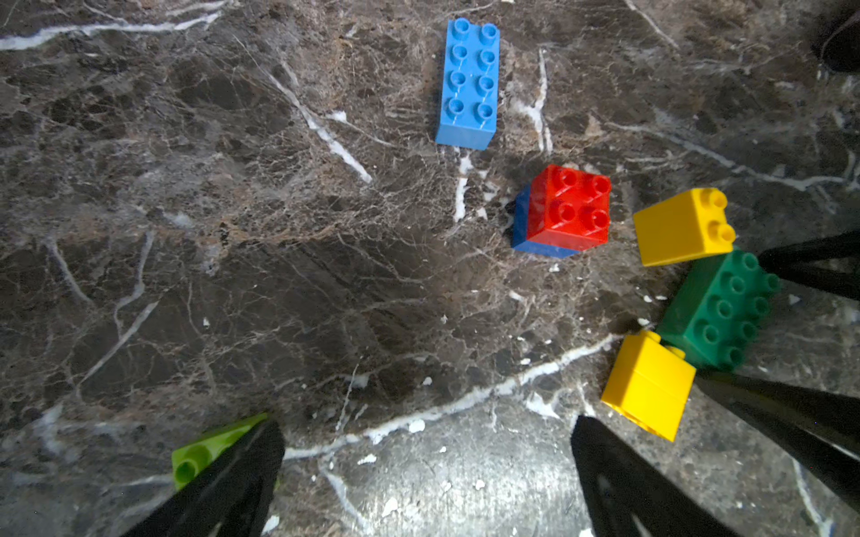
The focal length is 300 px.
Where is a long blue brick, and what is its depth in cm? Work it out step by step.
Position in the image: (467, 83)
Edge pixels: (443, 81), (497, 86)
Apparent size = sqrt((497 - 443)^2 + (86 - 81)^2) = 54 px
Physical size: about 3.0 cm
Depth = focal length * physical size / apparent size = 300 * 3.0 / 54 = 16.7 cm
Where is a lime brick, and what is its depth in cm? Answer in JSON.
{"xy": [204, 453], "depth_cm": 12.3}
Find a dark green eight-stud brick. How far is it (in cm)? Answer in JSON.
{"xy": [719, 312], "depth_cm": 16.4}
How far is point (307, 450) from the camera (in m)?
0.15
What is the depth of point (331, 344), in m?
0.15
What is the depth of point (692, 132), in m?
0.21
